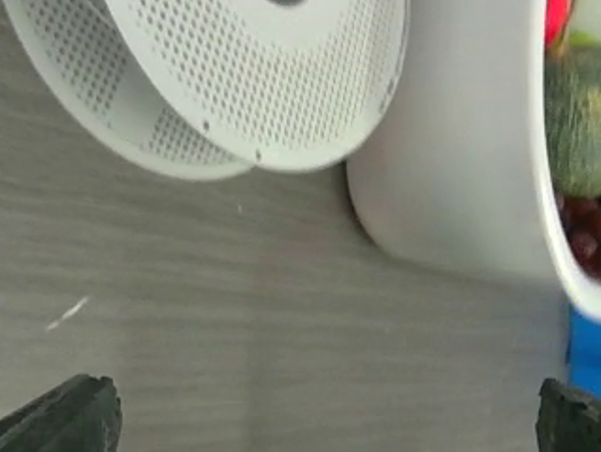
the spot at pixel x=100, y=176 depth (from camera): 0.340 m
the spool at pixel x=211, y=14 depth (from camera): 0.303 m
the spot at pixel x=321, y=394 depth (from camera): 0.448 m
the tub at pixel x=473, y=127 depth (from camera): 0.378 m
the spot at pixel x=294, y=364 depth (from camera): 0.431 m
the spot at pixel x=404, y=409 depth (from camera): 0.513 m
